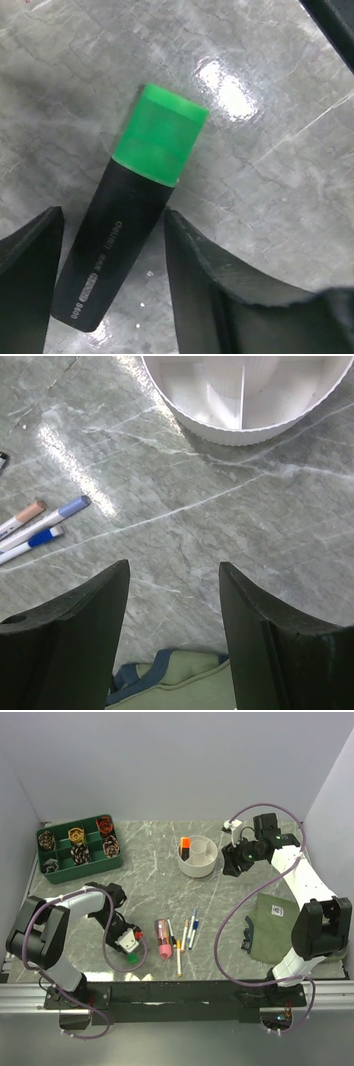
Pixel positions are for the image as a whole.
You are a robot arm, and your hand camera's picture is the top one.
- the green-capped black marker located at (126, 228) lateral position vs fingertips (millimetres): 6 to the right
